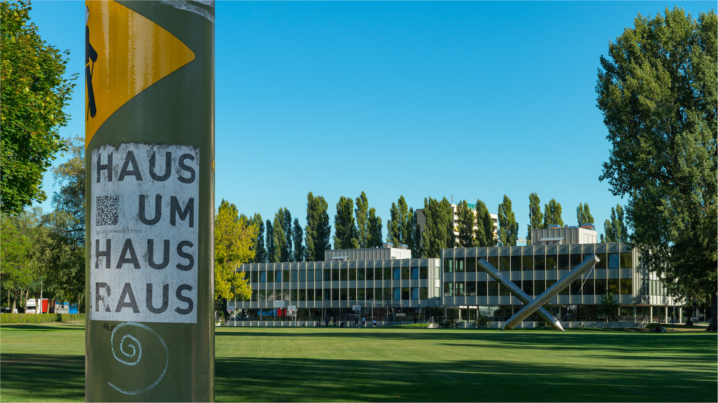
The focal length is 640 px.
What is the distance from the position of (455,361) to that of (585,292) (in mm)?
56504

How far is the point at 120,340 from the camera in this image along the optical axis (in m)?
2.53

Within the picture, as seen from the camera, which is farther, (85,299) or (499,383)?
(499,383)

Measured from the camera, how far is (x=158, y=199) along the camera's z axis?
8.36 feet

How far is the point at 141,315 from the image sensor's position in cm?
252

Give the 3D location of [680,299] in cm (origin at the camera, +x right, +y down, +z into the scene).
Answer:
(3033, 923, 6000)

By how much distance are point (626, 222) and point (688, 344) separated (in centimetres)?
1468

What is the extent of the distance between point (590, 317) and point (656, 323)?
316 inches

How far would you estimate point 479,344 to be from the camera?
3281cm

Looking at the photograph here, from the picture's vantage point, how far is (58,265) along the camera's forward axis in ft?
155

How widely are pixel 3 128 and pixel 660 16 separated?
41368 millimetres

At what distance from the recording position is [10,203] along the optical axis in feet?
76.0

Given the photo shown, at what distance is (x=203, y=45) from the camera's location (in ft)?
8.65

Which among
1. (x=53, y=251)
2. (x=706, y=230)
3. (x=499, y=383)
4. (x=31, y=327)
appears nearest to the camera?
(x=499, y=383)

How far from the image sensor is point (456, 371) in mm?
18094

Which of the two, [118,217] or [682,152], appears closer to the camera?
[118,217]

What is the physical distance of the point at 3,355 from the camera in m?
22.7

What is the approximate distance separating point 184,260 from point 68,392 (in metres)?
12.0

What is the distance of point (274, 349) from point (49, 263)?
88.5 feet

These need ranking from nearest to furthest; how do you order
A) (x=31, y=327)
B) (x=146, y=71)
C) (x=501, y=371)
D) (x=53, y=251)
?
(x=146, y=71) < (x=501, y=371) < (x=53, y=251) < (x=31, y=327)

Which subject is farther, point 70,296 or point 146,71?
point 70,296

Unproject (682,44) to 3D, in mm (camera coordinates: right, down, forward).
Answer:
(22078, -10740, 43469)

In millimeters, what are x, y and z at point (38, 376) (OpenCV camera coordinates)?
(-7892, 4302, 15664)
